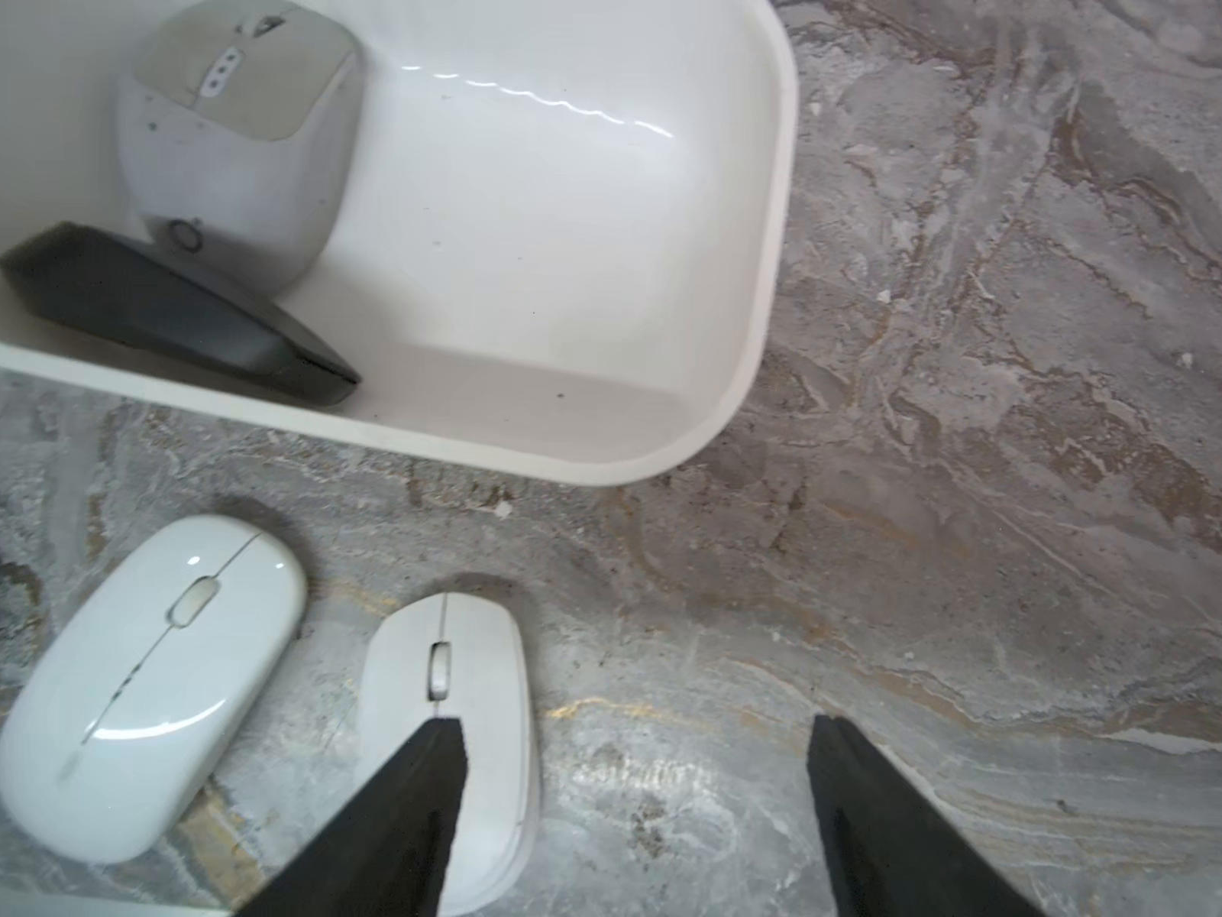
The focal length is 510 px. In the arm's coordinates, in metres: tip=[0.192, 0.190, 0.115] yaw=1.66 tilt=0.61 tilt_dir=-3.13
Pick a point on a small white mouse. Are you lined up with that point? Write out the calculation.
Small white mouse: pixel (245, 84)
Where the gripper would land if lowered straight down: (630, 632)
Error right in the image ~ -0.138 m
Error up in the image ~ 0.180 m
Image right, in the arm's axes = (cos(yaw), sin(yaw)) = (cos(1.66), sin(1.66)) = (-0.089, 0.996)
Image up, in the arm's axes = (-sin(yaw), cos(yaw)) = (-0.996, -0.089)
Move = error right * image right + error up * image up = -0.138 * (-0.089, 0.996) + 0.180 * (-0.996, -0.089) = (-0.167, -0.153) m
New position = tip + move = (0.192, 0.190) + (-0.167, -0.153) = (0.025, 0.037) m
Distance to move = sqrt((-0.167)**2 + (-0.153)**2) = 0.226 m
Lined up (within 0.02 m)? 0.226 >= 0.02, so no
